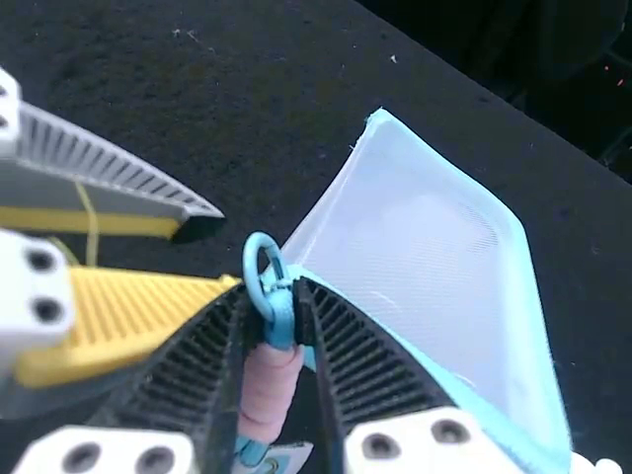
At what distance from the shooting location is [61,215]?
5.58 inches

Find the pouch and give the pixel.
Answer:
(435,247)

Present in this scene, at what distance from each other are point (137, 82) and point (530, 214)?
1.045 feet

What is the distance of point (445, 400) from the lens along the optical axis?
86 mm

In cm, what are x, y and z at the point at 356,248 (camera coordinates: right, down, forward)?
(1.9, 0.7, 28.0)

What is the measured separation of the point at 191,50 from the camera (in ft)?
1.236

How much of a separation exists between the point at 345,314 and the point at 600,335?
0.830 feet

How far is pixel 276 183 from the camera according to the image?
30.4cm

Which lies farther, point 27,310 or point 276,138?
point 276,138

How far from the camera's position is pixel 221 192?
28.6 centimetres

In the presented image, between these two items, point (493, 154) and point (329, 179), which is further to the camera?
point (493, 154)

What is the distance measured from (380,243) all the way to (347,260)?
0.030 meters

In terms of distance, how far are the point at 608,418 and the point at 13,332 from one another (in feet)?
0.958

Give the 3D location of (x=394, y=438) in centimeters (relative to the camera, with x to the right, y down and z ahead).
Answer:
(1.1, 3.3, 7.4)

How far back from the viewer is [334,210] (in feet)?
0.977

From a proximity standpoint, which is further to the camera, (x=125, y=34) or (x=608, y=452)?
(x=125, y=34)

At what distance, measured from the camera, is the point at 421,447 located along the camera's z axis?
0.239 feet

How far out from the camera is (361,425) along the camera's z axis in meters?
0.080
